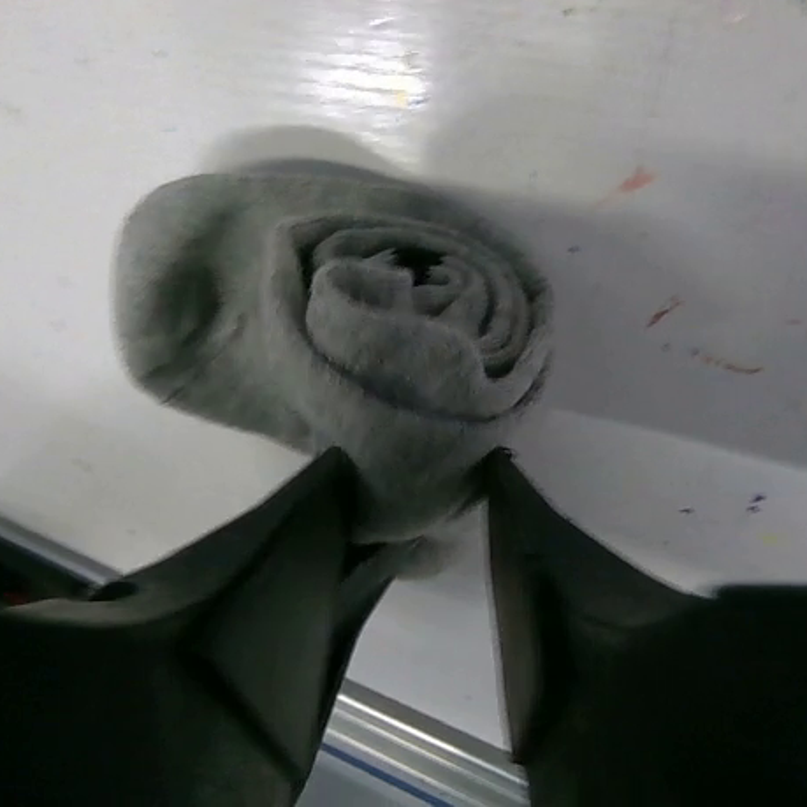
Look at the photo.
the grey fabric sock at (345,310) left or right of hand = Left
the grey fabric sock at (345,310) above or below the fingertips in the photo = Above
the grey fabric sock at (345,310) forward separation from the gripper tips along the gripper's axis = 5 mm
